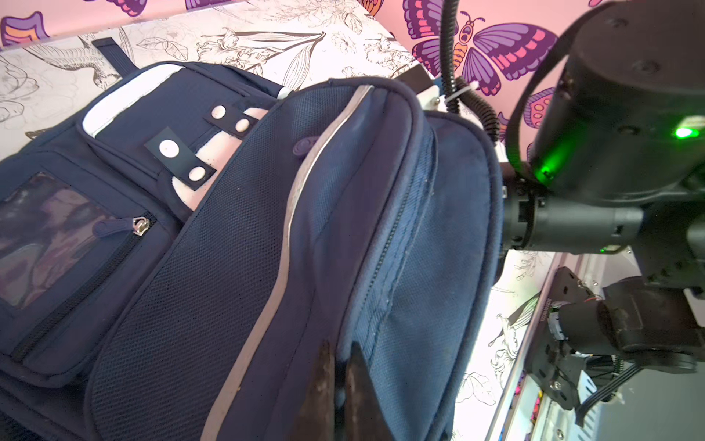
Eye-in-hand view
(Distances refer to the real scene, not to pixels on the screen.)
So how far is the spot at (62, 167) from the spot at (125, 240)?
about 3 in
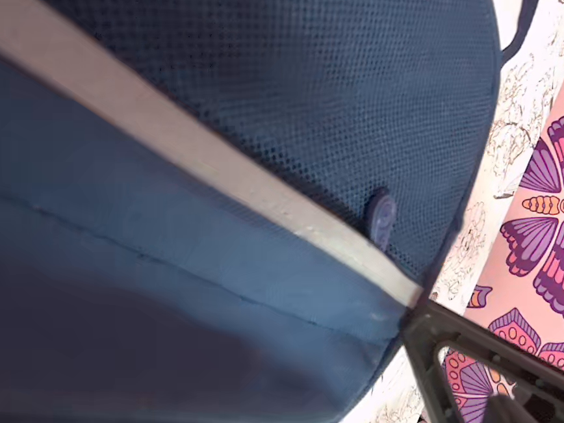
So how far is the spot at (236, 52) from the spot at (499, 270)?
about 28 in
